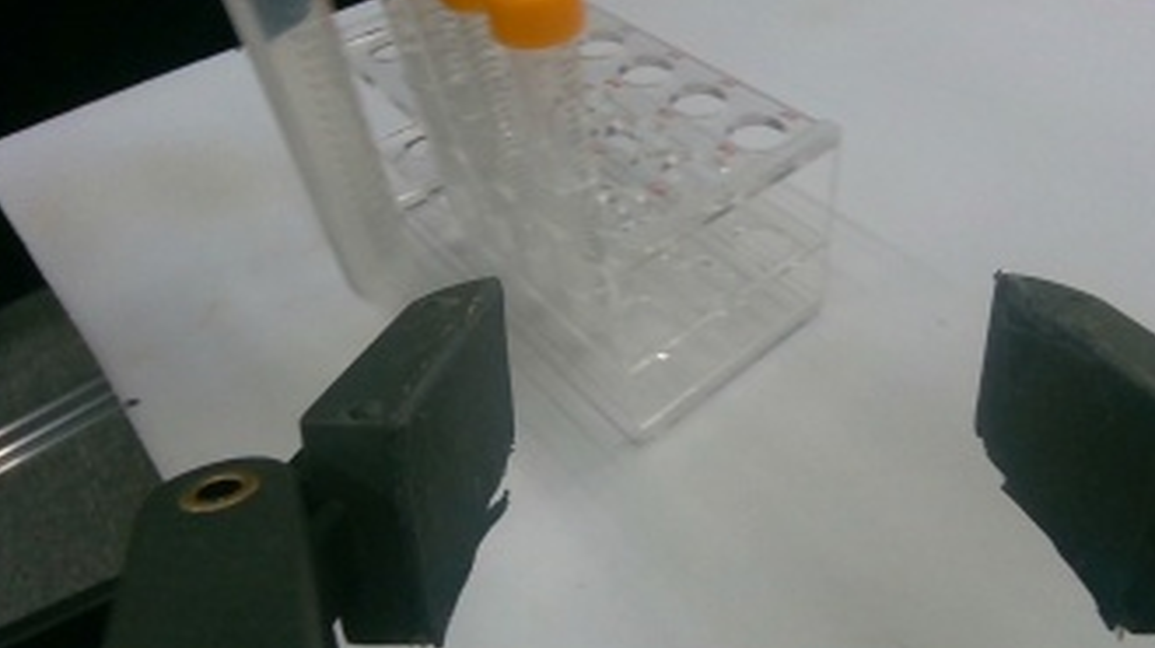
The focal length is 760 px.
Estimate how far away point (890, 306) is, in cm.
26.0
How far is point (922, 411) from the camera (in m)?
0.231
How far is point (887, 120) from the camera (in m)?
0.332
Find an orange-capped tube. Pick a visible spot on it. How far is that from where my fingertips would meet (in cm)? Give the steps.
Where the fingertips would meet: pixel (752, 380), depth ≈ 11.2 cm
Orange-capped tube: pixel (537, 5), depth ≈ 15.7 cm
Ahead = object depth − fingertip depth = 15.7 − 11.2 = 4.5 cm
Right of the fingertips ≈ -4.1 cm
Down from the fingertips ≈ -7.5 cm
Total distance = √(ahead² + right² + down²) = √(4.5² + (-4.1)² + (-7.5)²) = 9.7 cm
